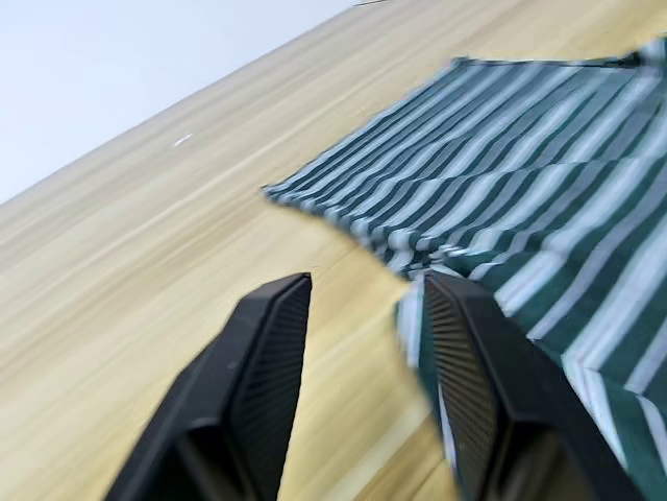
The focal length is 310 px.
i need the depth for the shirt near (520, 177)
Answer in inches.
8.0

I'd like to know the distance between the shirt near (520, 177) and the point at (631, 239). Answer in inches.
2.9

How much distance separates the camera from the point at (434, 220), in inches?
7.9

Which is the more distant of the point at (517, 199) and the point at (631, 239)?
point at (517, 199)

